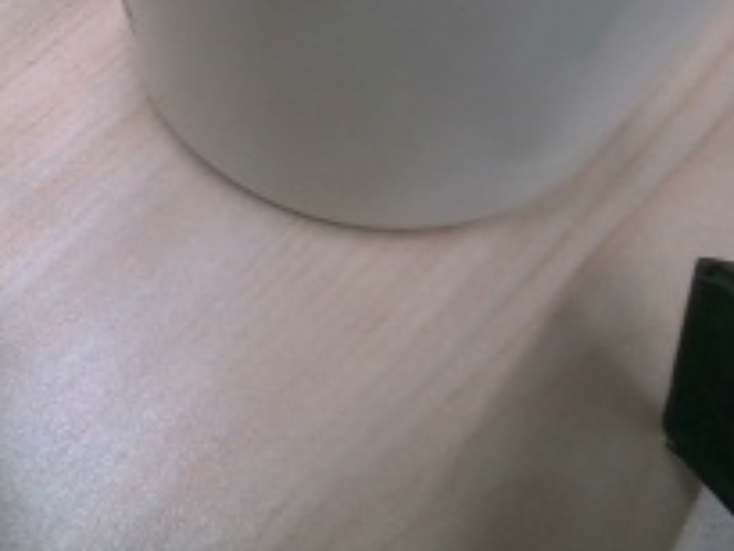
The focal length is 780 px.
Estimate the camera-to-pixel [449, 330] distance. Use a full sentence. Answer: Pixel [449, 330] has a depth from the camera of 10.6 cm.
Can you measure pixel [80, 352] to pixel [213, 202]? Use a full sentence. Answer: Pixel [80, 352] and pixel [213, 202] are 2.8 cm apart.
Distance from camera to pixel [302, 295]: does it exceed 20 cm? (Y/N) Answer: N
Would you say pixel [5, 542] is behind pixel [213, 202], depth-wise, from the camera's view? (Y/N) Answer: N
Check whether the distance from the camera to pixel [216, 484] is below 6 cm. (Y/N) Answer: N
